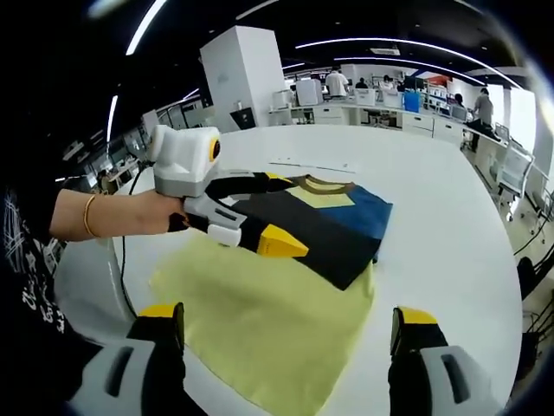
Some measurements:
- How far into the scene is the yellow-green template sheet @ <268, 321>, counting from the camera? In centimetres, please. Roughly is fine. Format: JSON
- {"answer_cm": 20}
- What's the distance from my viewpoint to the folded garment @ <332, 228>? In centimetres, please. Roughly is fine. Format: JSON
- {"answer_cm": 30}
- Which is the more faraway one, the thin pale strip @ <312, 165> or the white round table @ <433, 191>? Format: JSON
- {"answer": "thin pale strip"}
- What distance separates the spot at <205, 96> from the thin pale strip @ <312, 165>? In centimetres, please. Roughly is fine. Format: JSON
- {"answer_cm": 347}
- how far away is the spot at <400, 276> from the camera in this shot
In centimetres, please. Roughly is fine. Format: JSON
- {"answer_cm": 21}
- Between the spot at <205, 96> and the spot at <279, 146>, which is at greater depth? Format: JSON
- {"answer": "spot at <205, 96>"}
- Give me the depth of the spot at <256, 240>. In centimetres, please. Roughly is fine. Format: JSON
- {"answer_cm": 17}
